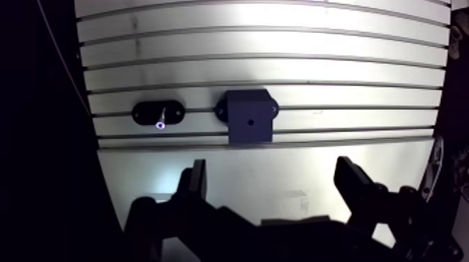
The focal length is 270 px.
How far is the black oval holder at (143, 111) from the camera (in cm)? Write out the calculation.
Actual size ≈ 10.7 cm
Edges: (130, 113), (185, 111)
Apparent size = √((185 - 130)² + (113 - 111)²) = 55 px
Depth = focal length × actual size / apparent size = 270 × 10.7 / 55 = 52.5 cm
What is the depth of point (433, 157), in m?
0.54
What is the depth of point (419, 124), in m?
0.51
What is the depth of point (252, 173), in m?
0.55
